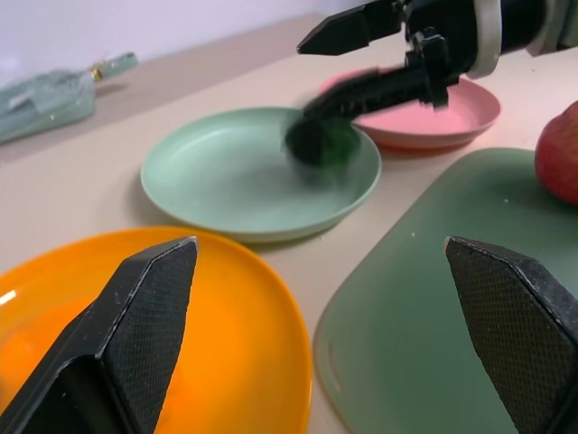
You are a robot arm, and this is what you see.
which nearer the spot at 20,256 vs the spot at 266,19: the spot at 20,256
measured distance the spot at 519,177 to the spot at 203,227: 261mm
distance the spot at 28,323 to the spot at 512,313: 229mm
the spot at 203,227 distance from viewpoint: 233mm
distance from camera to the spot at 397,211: 271mm
